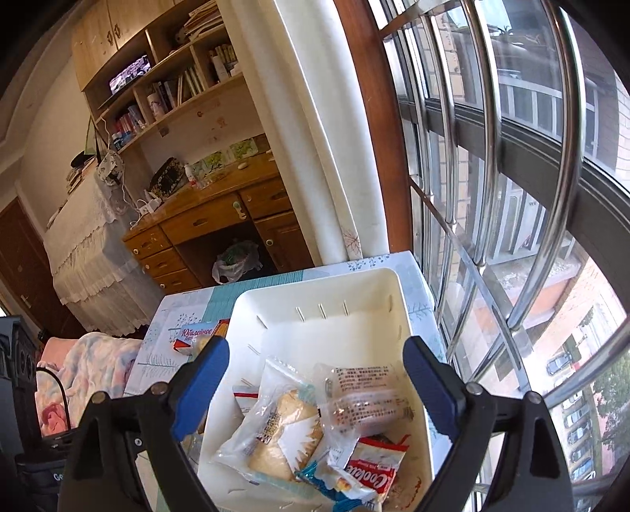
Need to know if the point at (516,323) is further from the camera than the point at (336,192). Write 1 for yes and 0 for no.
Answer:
0
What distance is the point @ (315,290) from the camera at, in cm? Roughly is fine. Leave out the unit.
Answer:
36
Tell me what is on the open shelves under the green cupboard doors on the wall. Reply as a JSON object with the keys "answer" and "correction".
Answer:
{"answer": "mostly books", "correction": "the cupboard doors are light wood-coloured, not green"}
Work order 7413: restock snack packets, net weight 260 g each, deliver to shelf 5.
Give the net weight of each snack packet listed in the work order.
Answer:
260 g
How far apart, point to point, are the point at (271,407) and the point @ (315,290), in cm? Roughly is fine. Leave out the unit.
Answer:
18
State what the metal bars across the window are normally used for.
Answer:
Safety and security, such as preventing falls or break-ins
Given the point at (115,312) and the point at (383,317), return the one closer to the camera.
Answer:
point at (383,317)
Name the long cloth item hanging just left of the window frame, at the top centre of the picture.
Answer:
A white curtain
